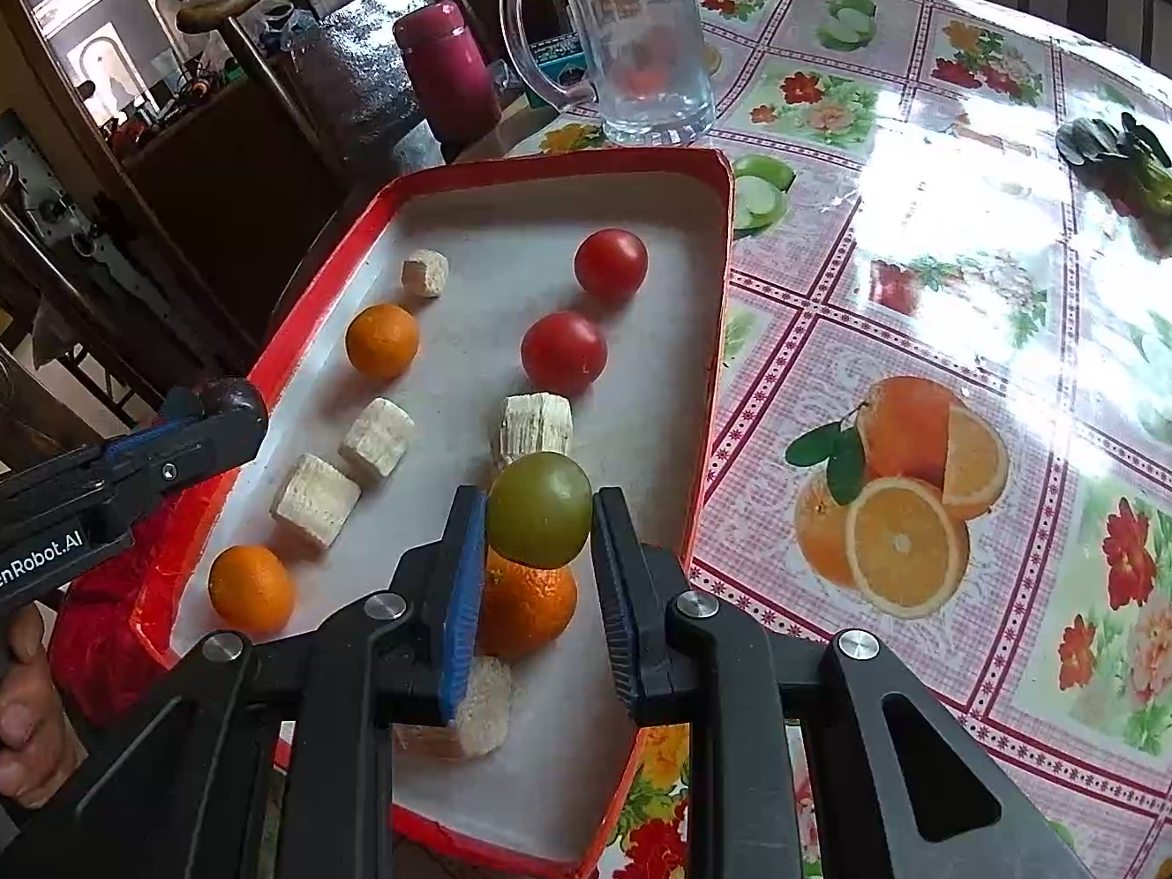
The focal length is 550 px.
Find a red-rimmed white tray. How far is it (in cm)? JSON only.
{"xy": [532, 807], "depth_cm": 12.0}
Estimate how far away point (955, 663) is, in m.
0.107
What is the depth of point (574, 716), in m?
0.136
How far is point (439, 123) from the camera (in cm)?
47.3
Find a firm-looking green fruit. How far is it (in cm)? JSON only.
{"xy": [543, 497], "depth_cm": 11.8}
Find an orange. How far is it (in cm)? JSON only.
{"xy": [248, 585], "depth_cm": 16.3}
